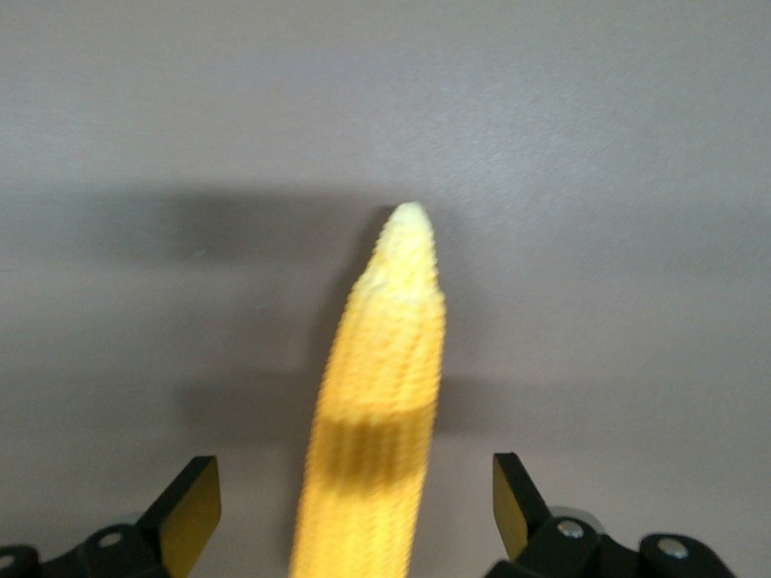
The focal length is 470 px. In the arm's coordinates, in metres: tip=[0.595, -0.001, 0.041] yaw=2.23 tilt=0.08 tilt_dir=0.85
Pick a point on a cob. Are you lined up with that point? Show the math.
Cob: pixel (378, 387)
Where the gripper would land: (357, 460)
Offset right in the image ≈ 0.008 m
Offset up in the image ≈ 0.027 m
Image right, in the arm's axes = (cos(yaw), sin(yaw)) = (cos(2.23), sin(2.23)) = (-0.612, 0.790)
Image up, in the arm's axes = (-sin(yaw), cos(yaw)) = (-0.790, -0.612)
Move = offset right * image right + offset up * image up = 0.008 * (-0.612, 0.790) + 0.027 * (-0.790, -0.612) = (-0.026, -0.010) m
Goal = tip + move = (0.595, -0.001) + (-0.026, -0.010) = (0.569, -0.011) m
Distance to move = sqrt((-0.026)^2 + (-0.010)^2) = 0.028 m
Lined up (within 0.02 m)? 0.028 >= 0.02, so no
